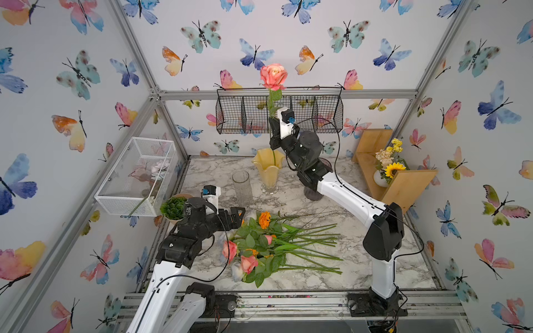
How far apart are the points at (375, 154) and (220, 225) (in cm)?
72.7
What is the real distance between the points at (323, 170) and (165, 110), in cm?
83.2
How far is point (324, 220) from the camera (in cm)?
98.0
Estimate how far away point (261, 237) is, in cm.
83.4
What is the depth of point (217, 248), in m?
0.89
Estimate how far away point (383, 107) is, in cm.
103.3
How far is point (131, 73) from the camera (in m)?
0.82
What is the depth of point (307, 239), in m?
0.92
